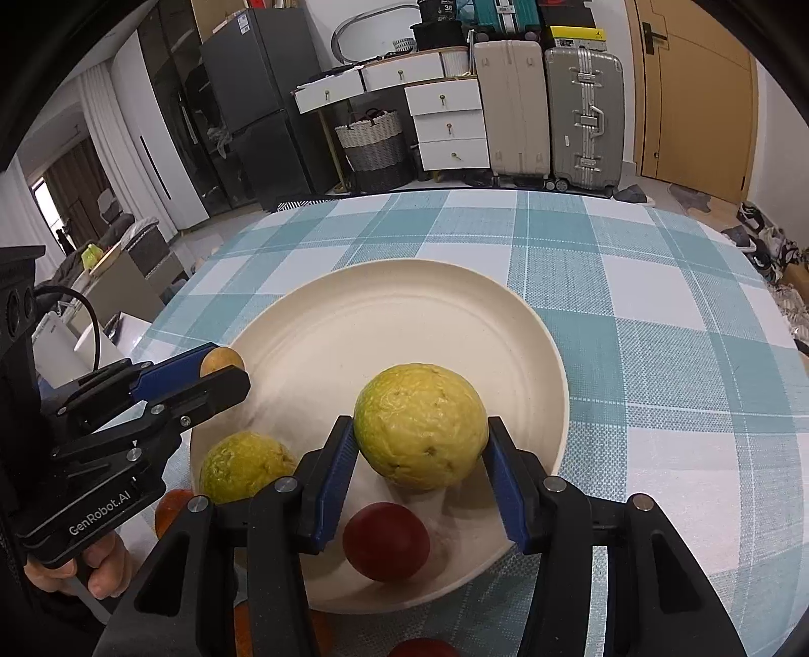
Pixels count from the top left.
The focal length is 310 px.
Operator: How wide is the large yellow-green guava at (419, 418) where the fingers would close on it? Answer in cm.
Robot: 4.7 cm
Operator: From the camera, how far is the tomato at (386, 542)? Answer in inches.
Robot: 3.5 in
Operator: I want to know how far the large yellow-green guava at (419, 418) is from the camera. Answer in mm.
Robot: 96 mm
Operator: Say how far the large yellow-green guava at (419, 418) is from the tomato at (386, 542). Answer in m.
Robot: 0.044 m
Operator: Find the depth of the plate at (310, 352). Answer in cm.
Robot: 19.2 cm
